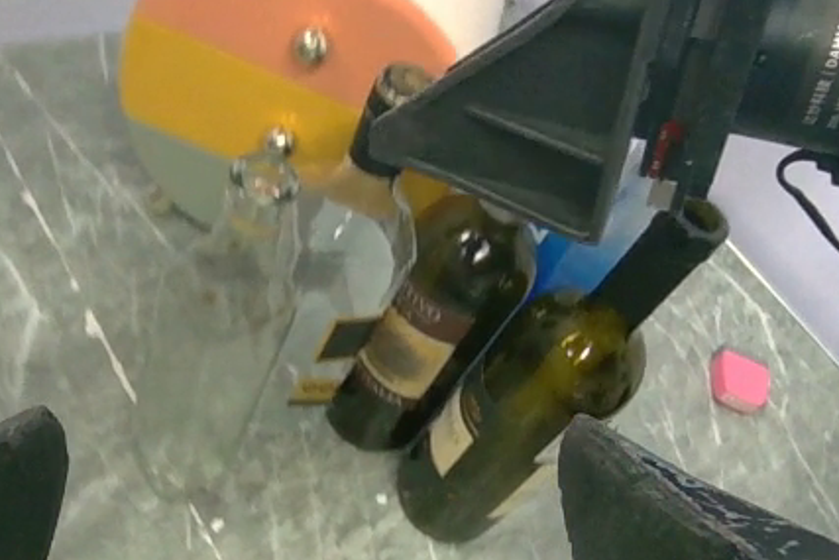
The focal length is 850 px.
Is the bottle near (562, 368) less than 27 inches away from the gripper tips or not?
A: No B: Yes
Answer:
B: Yes
